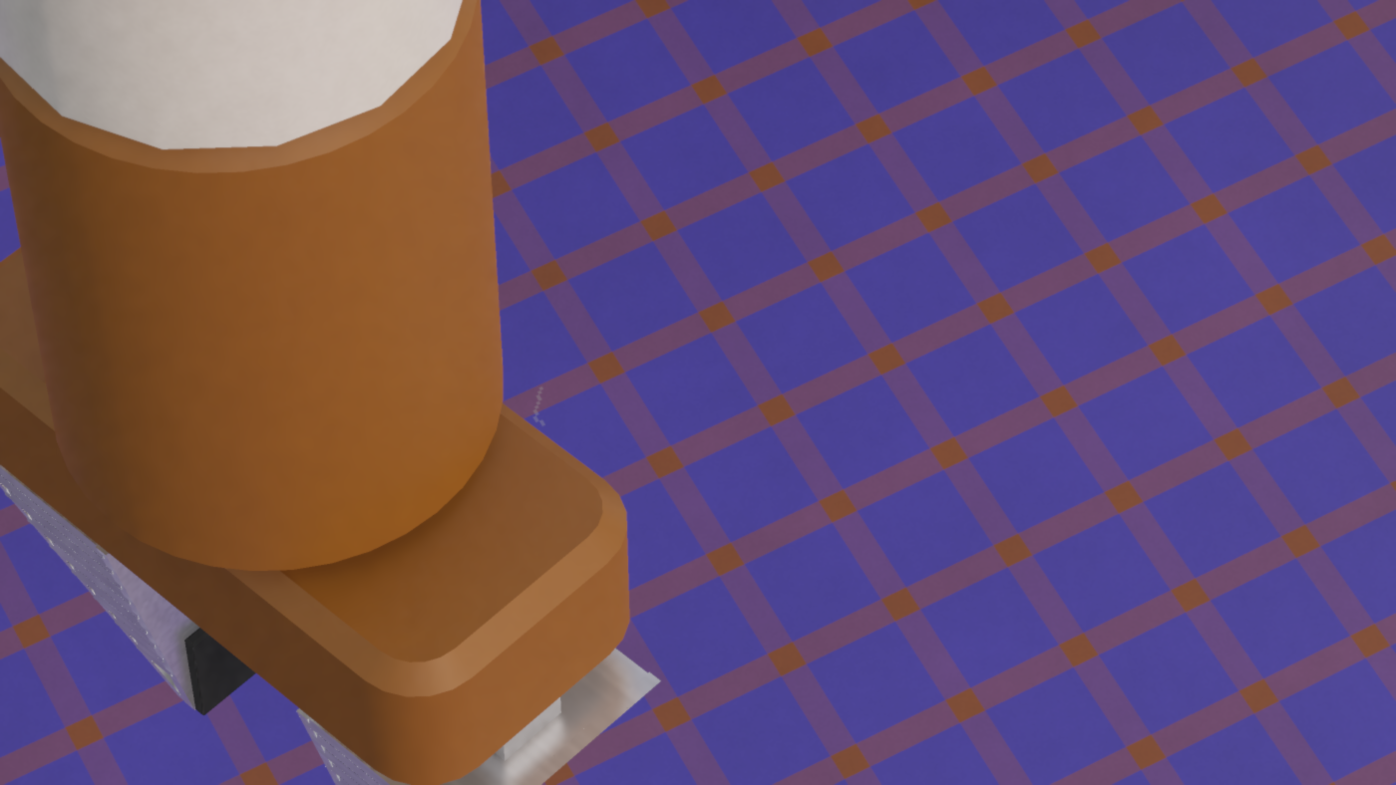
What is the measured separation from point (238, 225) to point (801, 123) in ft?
1.594

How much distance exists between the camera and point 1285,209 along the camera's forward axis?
0.973 meters

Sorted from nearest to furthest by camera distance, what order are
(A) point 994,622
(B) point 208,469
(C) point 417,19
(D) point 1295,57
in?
1. (C) point 417,19
2. (B) point 208,469
3. (A) point 994,622
4. (D) point 1295,57

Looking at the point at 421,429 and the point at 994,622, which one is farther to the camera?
the point at 994,622

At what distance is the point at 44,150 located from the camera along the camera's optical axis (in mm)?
510

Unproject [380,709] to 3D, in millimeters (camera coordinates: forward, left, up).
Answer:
(558, 39, -39)

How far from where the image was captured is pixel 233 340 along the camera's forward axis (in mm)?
524

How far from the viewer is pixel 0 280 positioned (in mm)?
592

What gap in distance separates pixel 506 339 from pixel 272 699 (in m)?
0.096

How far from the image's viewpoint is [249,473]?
1.783 feet

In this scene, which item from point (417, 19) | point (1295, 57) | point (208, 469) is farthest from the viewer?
point (1295, 57)

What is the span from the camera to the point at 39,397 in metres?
0.581

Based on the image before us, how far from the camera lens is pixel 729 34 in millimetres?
1000

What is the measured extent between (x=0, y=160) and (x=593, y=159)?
0.128 m

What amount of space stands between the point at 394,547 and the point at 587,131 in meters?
0.429

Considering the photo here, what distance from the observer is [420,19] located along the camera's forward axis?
1.645ft

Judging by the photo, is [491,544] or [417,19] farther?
[491,544]

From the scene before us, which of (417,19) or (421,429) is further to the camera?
(421,429)

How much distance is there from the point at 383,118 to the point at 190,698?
0.159m

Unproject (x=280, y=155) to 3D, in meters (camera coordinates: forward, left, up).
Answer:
(0.502, 0.046, 0.026)

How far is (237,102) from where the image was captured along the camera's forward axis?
0.494m

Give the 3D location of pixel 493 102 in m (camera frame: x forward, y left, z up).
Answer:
(0.991, 0.044, 0.063)

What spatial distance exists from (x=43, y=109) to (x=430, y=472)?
0.252ft
